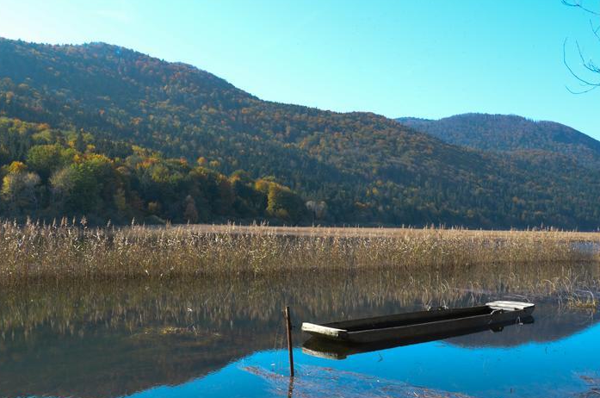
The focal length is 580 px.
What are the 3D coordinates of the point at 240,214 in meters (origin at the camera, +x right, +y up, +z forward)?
(-6.51, -1.66, 63.28)

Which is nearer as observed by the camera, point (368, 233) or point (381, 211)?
point (368, 233)

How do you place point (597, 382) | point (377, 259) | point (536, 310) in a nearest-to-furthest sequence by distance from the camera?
point (597, 382), point (536, 310), point (377, 259)

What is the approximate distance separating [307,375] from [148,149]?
237 feet

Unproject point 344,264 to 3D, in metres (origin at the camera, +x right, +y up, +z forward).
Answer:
(1.50, -2.22, 19.98)

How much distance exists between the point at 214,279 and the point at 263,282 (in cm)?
143

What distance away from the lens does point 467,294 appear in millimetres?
16618

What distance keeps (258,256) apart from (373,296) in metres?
3.92

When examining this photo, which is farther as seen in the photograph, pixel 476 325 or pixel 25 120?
pixel 25 120

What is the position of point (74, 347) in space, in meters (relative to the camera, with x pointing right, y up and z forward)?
(-3.49, -2.30, 8.71)

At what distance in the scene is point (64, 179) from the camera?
48244mm

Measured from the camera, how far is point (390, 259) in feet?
68.2

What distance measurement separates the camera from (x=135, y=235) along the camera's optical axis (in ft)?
57.9

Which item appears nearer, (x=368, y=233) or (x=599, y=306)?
(x=599, y=306)

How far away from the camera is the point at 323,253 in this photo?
19370 mm

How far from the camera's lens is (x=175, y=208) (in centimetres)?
5616

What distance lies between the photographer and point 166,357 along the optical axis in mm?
8384

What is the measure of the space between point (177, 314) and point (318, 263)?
838 cm

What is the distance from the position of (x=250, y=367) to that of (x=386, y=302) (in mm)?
6777

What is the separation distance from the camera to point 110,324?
1038 cm

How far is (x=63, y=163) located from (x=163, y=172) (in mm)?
10014

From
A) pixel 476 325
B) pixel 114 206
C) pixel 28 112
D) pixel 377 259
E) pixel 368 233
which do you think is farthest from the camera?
pixel 28 112

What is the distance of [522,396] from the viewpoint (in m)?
7.55
